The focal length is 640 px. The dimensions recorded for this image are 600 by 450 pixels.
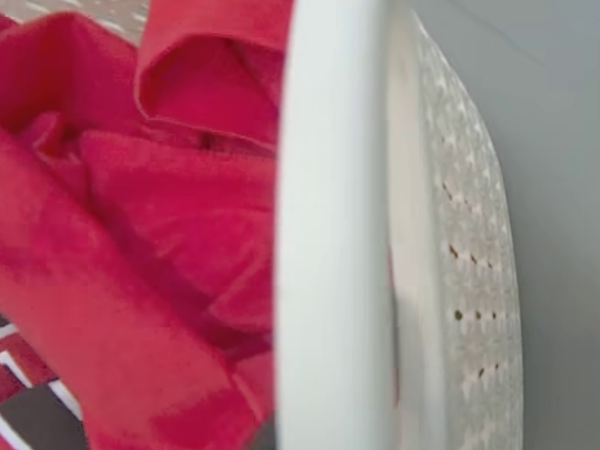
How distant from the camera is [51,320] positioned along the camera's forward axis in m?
0.185

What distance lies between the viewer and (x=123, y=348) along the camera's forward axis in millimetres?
178

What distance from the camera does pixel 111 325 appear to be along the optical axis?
0.179 metres

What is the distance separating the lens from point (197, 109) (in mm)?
185
